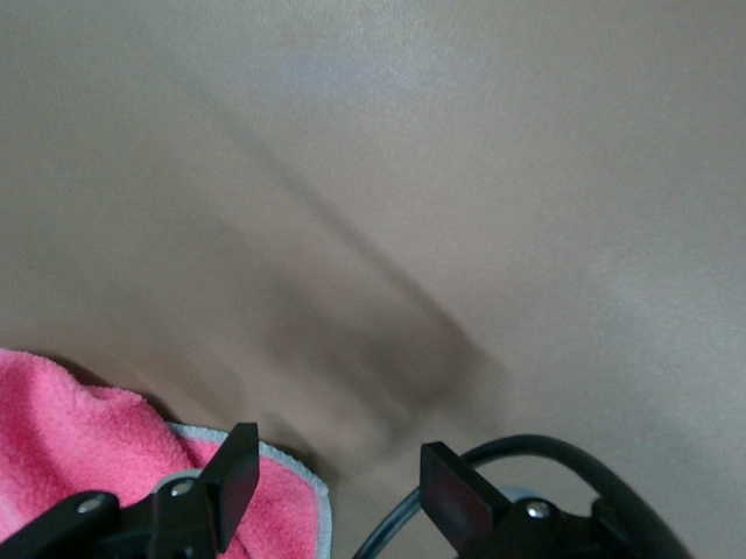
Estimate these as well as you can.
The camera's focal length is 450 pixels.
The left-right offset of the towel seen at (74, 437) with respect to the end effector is 10 cm to the left.
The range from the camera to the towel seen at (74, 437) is 16 cm.
